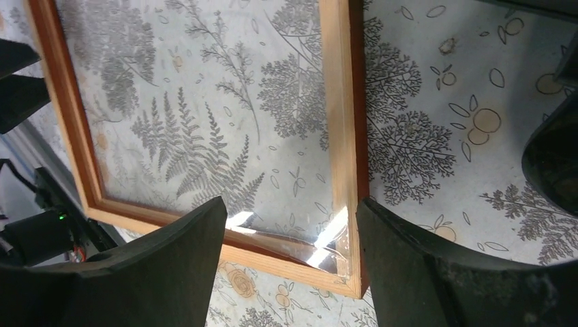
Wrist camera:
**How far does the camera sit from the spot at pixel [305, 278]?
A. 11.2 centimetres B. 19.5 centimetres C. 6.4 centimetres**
B

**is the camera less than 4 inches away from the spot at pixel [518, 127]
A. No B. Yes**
A

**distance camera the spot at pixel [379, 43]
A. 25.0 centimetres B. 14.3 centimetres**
B

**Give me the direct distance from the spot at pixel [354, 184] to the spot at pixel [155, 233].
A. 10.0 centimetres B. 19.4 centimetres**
A

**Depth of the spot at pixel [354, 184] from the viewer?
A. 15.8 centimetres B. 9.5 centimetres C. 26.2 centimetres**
A

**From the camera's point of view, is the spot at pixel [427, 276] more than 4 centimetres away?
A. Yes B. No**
A

